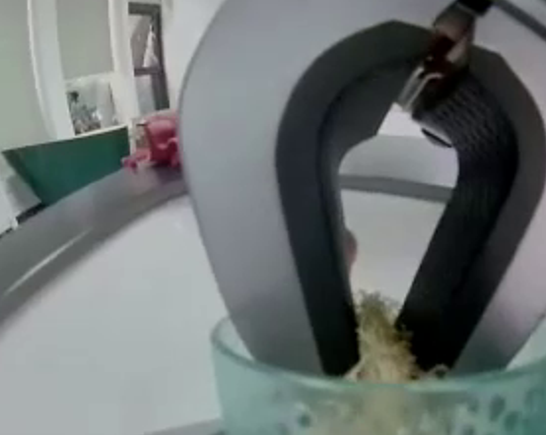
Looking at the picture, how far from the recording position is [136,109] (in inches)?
157.27

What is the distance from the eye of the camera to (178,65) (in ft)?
14.932

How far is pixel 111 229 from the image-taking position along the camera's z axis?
0.675ft

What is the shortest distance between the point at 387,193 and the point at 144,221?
0.624 feet

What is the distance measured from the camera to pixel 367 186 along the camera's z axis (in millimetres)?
258

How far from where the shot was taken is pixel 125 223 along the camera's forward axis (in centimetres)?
21.6

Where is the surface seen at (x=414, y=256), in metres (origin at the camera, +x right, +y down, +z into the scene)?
(0.084, 0.022, 0.162)

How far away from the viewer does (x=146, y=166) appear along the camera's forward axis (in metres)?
0.311

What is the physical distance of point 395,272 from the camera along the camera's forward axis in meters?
0.155

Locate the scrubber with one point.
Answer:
[377,337]

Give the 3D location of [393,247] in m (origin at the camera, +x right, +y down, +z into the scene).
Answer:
(0.074, 0.017, 0.175)

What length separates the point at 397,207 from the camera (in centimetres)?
21.6
